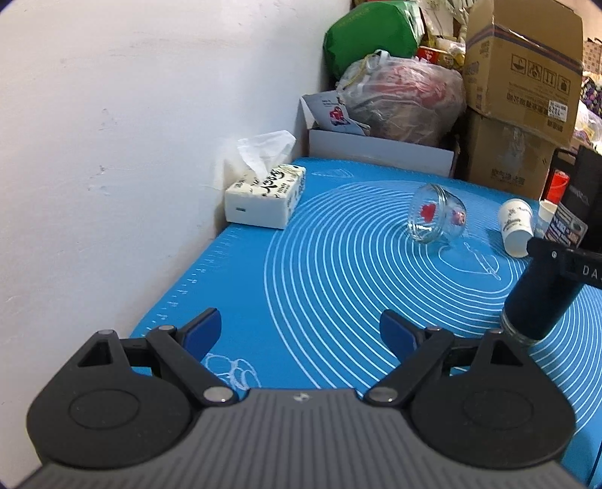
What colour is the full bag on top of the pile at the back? Green
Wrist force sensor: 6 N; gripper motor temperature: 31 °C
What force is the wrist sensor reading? 6 N
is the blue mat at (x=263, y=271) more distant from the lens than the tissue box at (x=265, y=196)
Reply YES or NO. NO
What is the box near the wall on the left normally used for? Dispensing tissues
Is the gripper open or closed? Open
